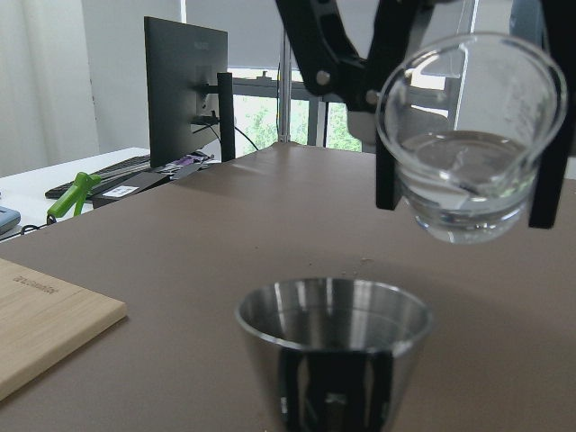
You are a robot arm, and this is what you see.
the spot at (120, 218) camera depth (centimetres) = 74.8
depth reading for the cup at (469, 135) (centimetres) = 11.8
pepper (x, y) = Not in view
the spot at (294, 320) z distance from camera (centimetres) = 11.9
